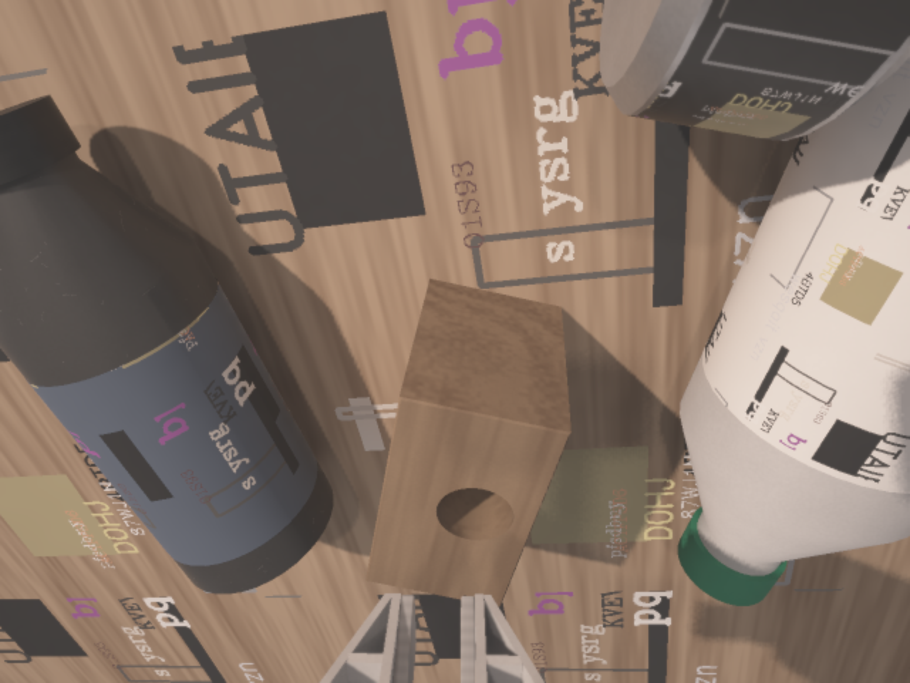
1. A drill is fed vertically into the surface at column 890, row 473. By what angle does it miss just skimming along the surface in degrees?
86
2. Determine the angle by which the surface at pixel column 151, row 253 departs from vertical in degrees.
11
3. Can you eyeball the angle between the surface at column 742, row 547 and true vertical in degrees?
50
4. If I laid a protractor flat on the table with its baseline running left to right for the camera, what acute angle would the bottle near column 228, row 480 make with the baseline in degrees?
74
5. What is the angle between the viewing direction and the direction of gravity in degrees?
35
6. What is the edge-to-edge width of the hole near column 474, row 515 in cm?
2
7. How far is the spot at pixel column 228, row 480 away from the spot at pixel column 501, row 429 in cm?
9
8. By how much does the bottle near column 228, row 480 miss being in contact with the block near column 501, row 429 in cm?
2
